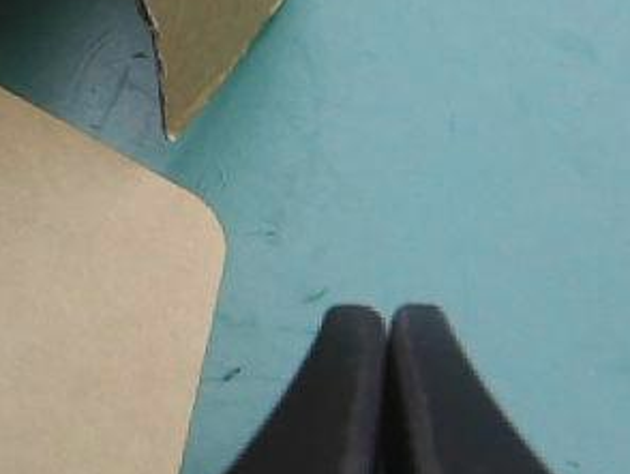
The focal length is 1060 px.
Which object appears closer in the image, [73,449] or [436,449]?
[436,449]

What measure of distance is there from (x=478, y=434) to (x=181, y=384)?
0.721 ft

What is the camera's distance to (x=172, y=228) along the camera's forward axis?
1.036 feet

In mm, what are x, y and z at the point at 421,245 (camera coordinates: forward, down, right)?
(327, 3, 33)

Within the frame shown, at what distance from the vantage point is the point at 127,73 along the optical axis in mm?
327

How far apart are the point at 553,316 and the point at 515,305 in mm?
13

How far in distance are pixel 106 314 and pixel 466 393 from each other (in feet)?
0.717

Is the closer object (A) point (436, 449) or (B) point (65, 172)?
(A) point (436, 449)

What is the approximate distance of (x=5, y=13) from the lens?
32.5 centimetres

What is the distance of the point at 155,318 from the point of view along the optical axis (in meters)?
0.308

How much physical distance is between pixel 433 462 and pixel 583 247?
260 mm

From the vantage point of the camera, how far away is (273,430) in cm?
9.3

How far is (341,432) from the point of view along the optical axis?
0.303 ft

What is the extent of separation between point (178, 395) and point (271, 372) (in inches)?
1.04

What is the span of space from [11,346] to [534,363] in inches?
5.91

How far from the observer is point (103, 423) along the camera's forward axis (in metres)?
0.298

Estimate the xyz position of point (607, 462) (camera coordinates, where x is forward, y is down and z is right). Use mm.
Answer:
(319, 66, 86)

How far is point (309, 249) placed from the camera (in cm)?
32.1

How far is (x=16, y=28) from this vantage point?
12.78 inches

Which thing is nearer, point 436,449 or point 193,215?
point 436,449

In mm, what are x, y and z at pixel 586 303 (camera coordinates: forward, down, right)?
(331, 21, 84)
